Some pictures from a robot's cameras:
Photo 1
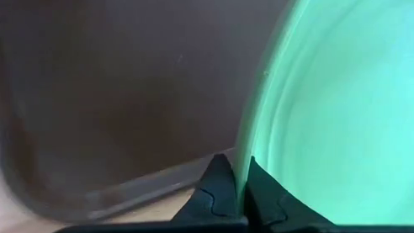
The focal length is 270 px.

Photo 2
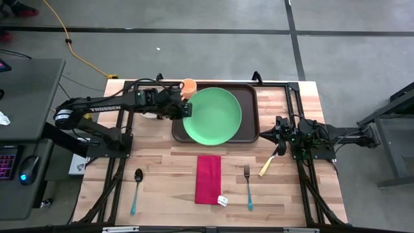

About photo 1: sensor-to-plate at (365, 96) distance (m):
0.15
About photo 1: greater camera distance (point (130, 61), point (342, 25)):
point (130, 61)
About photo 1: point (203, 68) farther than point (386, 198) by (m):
0.13
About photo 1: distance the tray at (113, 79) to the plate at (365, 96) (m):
0.21
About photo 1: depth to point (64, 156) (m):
0.24
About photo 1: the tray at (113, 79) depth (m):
0.26
